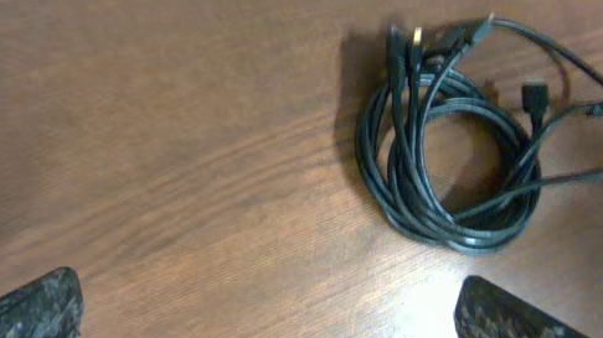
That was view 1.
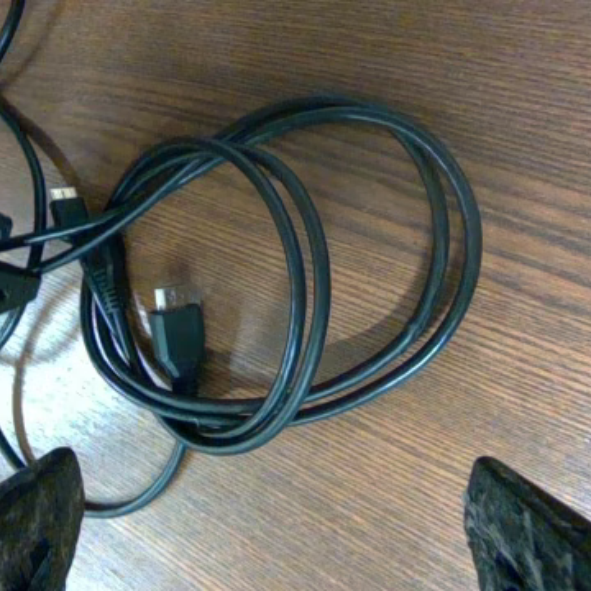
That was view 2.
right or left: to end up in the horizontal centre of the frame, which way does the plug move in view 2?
right
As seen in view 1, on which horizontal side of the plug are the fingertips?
left
